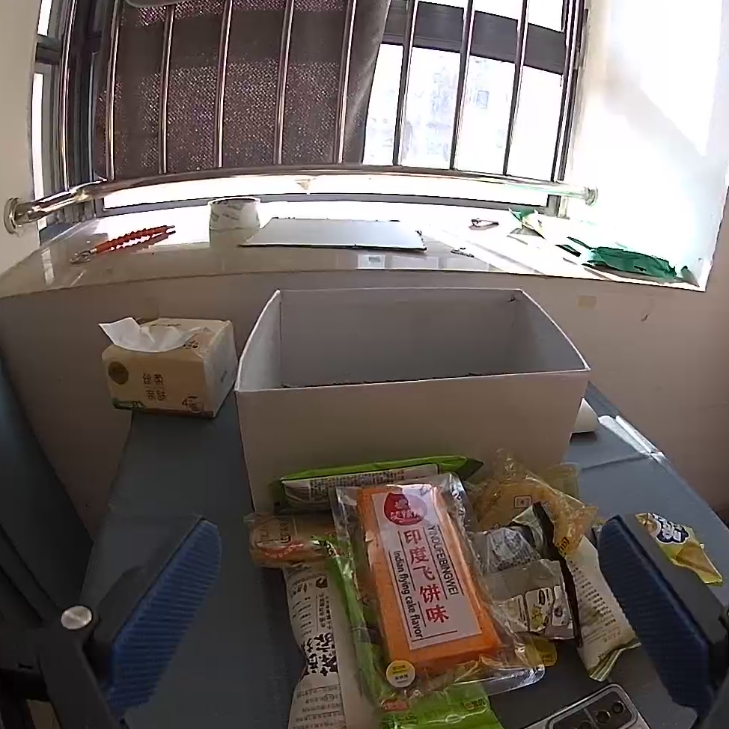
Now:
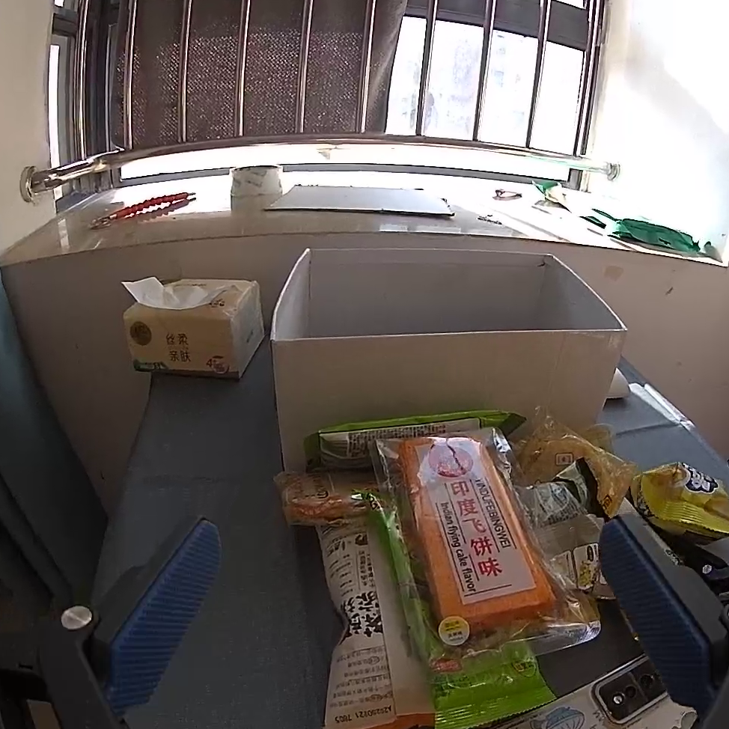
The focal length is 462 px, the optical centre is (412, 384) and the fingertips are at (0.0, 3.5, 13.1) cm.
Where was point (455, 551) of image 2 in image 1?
[404, 598]
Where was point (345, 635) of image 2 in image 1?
[304, 673]
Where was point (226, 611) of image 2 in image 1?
[199, 646]
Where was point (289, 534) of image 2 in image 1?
[257, 574]
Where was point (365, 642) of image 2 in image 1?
[321, 681]
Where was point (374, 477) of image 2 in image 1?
[334, 524]
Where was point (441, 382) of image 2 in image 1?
[402, 427]
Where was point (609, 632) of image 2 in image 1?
[565, 670]
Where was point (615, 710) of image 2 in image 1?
out of view
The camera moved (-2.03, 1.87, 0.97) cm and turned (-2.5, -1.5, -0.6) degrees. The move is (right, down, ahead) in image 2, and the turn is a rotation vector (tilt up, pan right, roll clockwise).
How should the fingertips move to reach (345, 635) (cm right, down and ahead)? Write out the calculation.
Match in image 1: (304, 673)
Lens distortion: too large to triangulate
Depth by eye ≈ 20.5 cm
Right of the camera ≈ -3.4 cm
Down from the camera ≈ 12.6 cm
Offset = (right, down, depth) - fingertips = (-3.4, 12.6, 20.5) - (0.0, 3.5, 13.1) = (-3.4, 9.1, 7.4) cm
Is that point where the fingertips would close? no
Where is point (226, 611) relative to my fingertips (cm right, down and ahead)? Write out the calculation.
Match in image 1: (199, 646)
Lens distortion: too large to triangulate
Depth by eye ≈ 24.5 cm
Right of the camera ≈ -11.6 cm
Down from the camera ≈ 14.1 cm
Offset = (right, down, depth) - fingertips = (-11.6, 14.1, 24.5) - (0.0, 3.5, 13.1) = (-11.6, 10.6, 11.4) cm
Is that point where the fingertips would close? no
